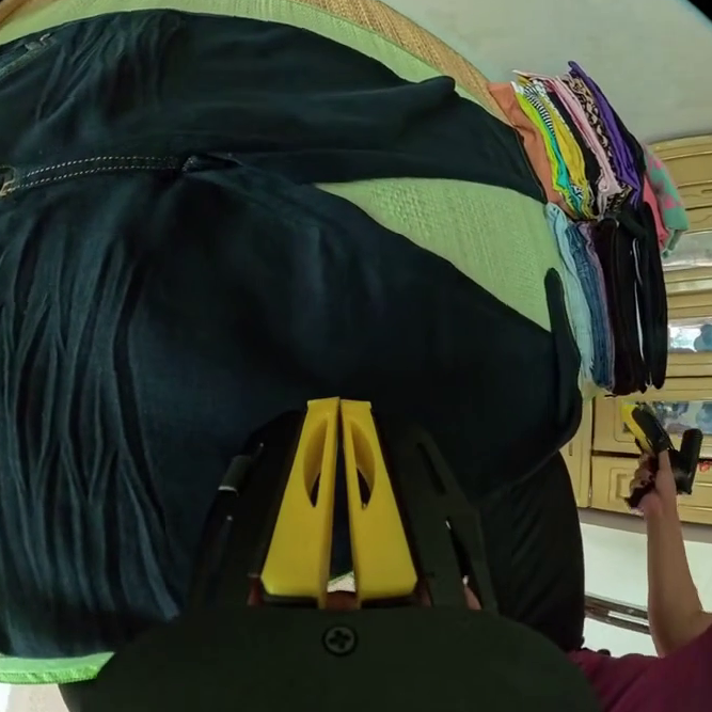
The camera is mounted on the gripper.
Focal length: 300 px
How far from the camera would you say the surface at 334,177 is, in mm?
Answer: 423 millimeters
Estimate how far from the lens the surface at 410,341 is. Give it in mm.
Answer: 433 millimeters
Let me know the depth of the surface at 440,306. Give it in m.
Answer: 0.480 meters
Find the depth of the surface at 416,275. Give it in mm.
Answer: 464 millimeters
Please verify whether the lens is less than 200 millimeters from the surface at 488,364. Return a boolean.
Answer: False
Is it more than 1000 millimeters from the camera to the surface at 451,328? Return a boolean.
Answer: False
